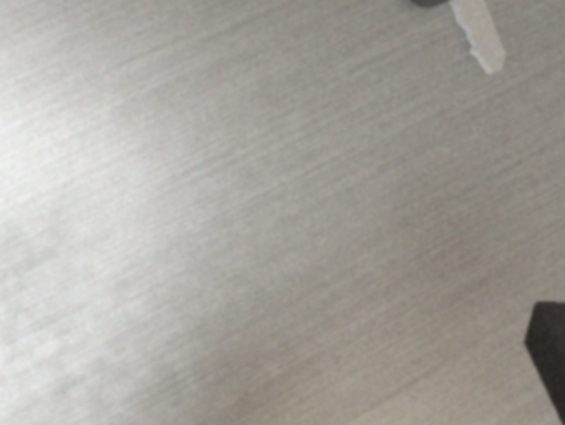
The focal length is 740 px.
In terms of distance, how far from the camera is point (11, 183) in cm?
15.2

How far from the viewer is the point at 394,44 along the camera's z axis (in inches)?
6.79

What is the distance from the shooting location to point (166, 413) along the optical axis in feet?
0.536

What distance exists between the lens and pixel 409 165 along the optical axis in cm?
17.5

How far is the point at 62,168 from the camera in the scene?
155 millimetres

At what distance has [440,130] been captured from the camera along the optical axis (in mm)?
176

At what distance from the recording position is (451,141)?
0.177 meters

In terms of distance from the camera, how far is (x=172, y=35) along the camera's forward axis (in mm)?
159

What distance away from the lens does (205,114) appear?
0.162 meters
